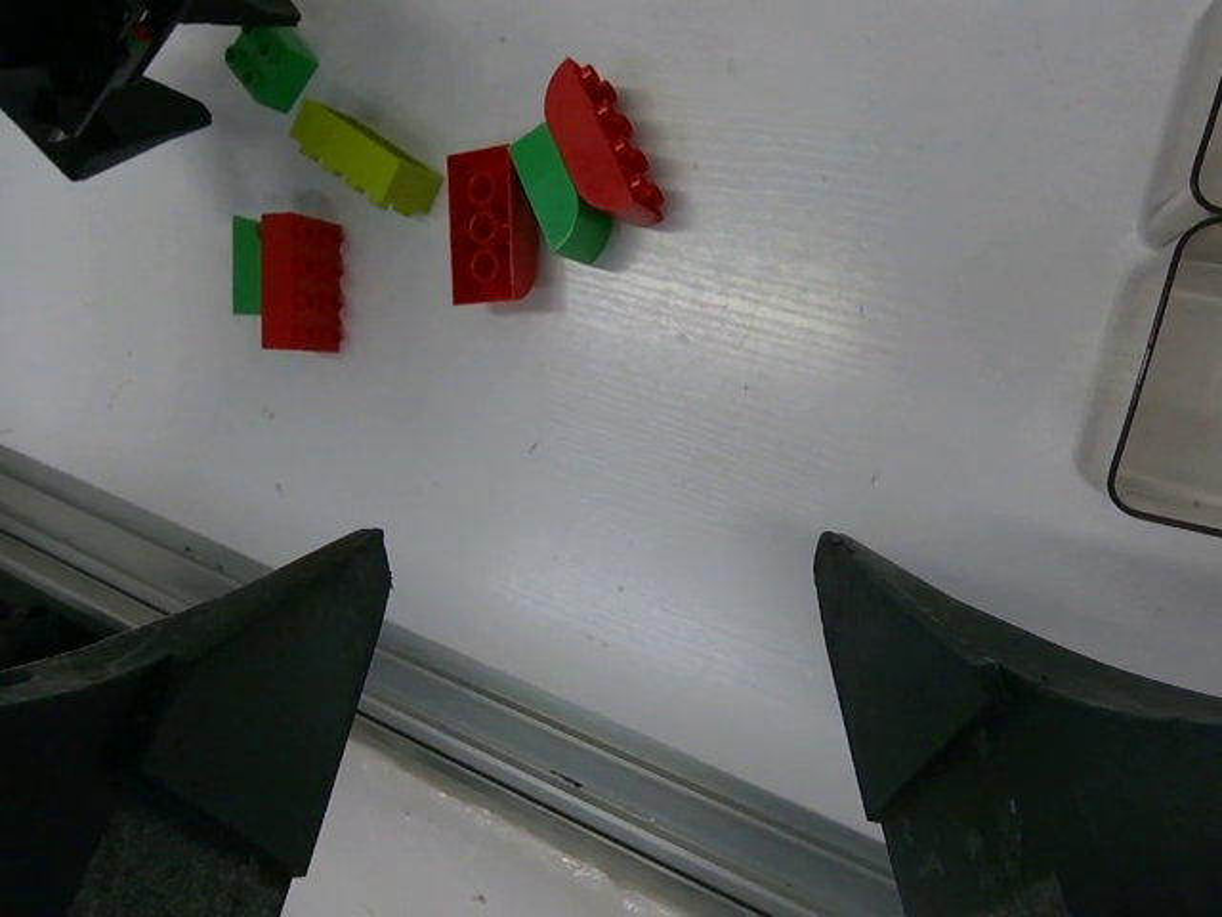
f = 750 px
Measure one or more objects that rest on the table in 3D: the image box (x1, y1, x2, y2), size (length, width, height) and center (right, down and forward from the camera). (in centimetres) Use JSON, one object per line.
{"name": "red toy block", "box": [544, 59, 664, 225], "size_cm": [6.5, 2.5, 3.1], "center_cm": [0.0, -11.9, 29.2]}
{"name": "red toy block", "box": [262, 214, 344, 353], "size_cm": [6.1, 2.3, 3.1], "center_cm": [-14.5, -8.3, 36.2]}

